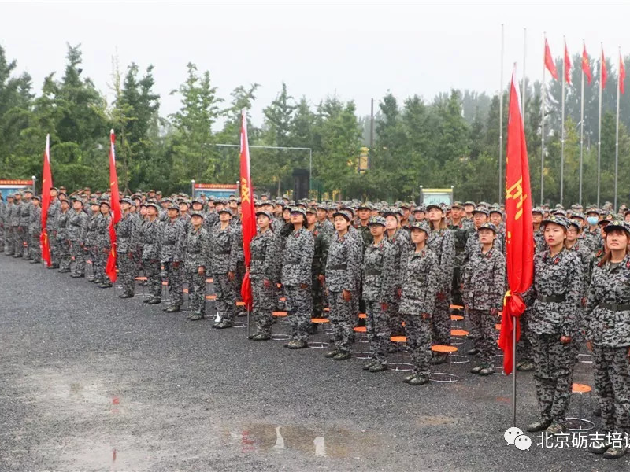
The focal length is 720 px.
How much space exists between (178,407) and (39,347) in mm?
4256

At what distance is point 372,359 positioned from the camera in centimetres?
977

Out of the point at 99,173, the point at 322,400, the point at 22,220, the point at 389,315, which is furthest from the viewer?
the point at 99,173

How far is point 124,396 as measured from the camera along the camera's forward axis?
8.37 meters

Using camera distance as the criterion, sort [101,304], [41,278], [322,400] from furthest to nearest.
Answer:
[41,278], [101,304], [322,400]

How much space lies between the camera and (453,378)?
9139 mm

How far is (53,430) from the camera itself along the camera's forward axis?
7090mm

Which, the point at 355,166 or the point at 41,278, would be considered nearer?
the point at 41,278

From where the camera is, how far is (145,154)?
36592 mm

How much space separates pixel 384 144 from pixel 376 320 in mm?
32996

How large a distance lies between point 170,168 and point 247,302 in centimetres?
2624

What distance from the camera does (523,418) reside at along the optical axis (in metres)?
7.34

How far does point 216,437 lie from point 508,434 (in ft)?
8.94

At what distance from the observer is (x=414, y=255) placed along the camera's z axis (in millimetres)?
9111

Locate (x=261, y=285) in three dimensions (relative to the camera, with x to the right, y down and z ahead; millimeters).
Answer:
(-857, 793, 11658)

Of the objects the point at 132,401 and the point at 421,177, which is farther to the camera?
the point at 421,177

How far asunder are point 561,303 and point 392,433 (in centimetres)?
202

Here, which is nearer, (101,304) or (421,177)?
(101,304)

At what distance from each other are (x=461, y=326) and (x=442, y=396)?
4.89 meters

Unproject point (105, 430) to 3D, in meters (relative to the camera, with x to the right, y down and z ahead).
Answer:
(-2.05, 1.92, 7.09)

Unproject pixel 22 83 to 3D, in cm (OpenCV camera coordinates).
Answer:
(-2084, -1085, 5137)

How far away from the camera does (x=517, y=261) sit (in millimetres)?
6913

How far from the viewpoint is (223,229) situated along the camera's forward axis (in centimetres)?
1276
